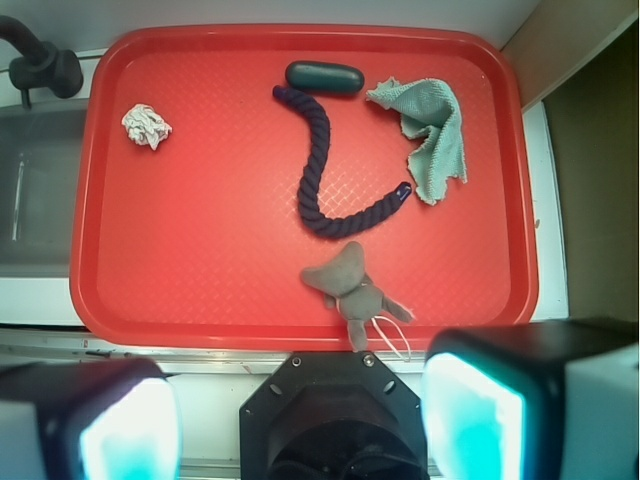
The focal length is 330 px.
Give a pixel on the white paper, and its distance along the optical axis in inches.
(147, 124), 11.1 in
how far between the spot at (19, 249) and the spot at (491, 145)
Measure in inches.
Roughly 18.3 in
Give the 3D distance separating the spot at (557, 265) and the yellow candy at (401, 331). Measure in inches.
This image doesn't seem to have a yellow candy in it.
